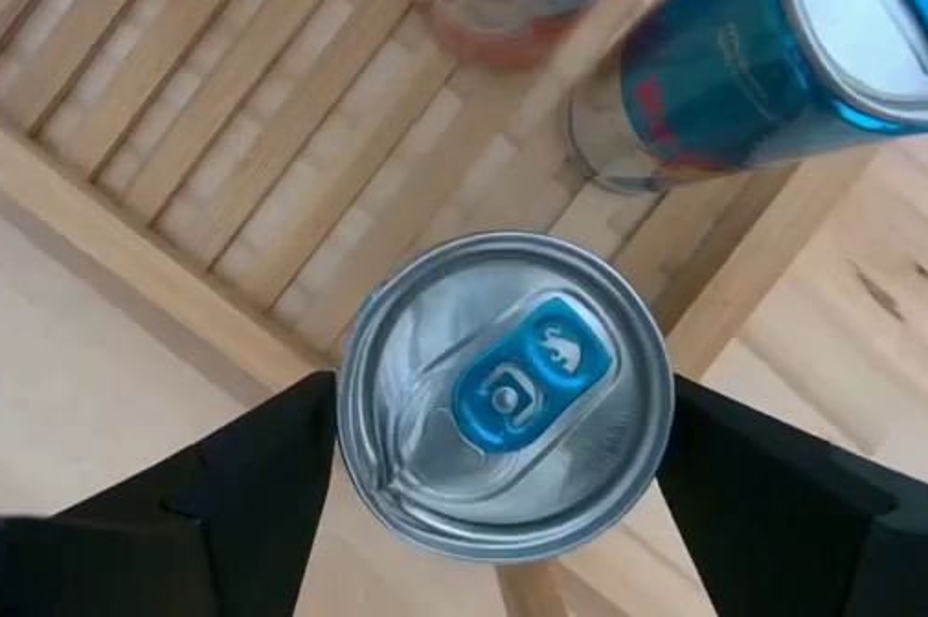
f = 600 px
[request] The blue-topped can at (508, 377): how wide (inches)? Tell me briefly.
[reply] Measured across, the blue-topped can at (508, 377) comes to 2.0 inches.
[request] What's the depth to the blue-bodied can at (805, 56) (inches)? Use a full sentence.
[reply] The depth at the blue-bodied can at (805, 56) is 3.8 inches.
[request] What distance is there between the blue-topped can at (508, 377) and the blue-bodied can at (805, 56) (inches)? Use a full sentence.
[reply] The blue-topped can at (508, 377) and the blue-bodied can at (805, 56) sit about 2.8 inches from each other.
